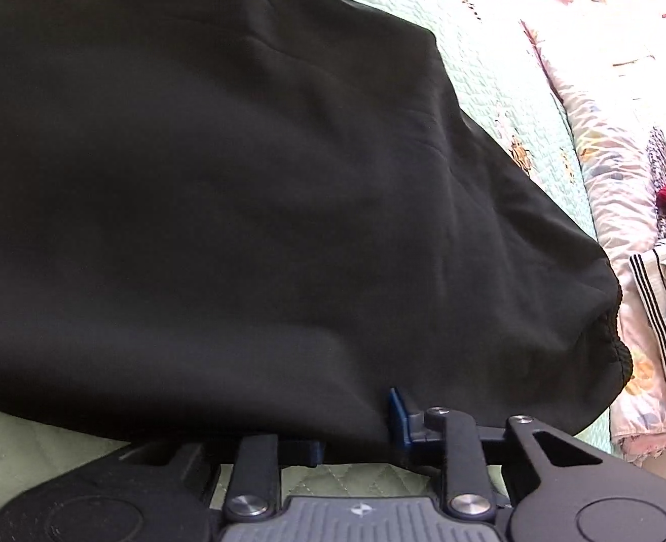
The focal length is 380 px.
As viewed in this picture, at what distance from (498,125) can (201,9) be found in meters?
0.358

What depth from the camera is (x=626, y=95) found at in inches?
33.53

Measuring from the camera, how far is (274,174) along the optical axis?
14.0cm

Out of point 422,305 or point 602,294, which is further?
point 602,294

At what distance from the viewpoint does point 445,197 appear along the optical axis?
0.198 m

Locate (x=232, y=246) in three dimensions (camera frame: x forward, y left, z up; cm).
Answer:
(12.6, 3.4, 0.9)

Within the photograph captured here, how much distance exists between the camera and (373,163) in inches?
6.86

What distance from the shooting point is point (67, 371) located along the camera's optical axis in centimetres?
8.1

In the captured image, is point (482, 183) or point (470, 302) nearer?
point (470, 302)

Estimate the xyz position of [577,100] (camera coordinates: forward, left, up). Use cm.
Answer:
(78.6, -64.0, 47.8)

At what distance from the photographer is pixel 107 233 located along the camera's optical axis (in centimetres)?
10.2

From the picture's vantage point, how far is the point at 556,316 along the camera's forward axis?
0.246 m

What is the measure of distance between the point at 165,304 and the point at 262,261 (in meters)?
0.038

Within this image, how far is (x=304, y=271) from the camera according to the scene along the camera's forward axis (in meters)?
0.141

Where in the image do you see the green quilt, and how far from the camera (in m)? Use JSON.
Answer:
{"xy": [518, 107], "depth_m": 0.483}

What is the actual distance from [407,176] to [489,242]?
0.263 ft

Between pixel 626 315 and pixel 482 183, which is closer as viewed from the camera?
pixel 482 183

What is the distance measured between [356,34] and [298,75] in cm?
5.7
